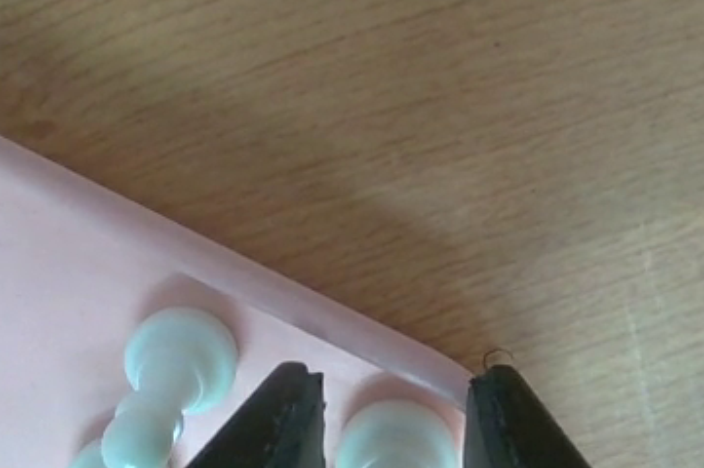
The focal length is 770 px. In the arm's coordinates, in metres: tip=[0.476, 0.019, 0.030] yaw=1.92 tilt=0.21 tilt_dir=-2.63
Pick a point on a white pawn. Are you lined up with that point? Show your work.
White pawn: pixel (398, 451)
Where the gripper would land: (404, 365)
Offset right in the picture: about -0.001 m
Offset up in the picture: about -0.007 m
Picture right, in the arm's axes = (cos(yaw), sin(yaw)) = (cos(1.92), sin(1.92)) = (-0.342, 0.940)
Picture up, in the arm's axes = (-sin(yaw), cos(yaw)) = (-0.940, -0.342)
Move = offset right * picture right + offset up * picture up = -0.001 * (-0.342, 0.940) + (-0.007) * (-0.940, -0.342) = (0.007, 0.001) m
Goal = tip + move = (0.476, 0.019) + (0.007, 0.001) = (0.483, 0.020) m
Distance to move = sqrt(0.007^2 + 0.001^2) = 0.007 m
Lined up (within 0.02 m)? 0.007 < 0.02, so yes
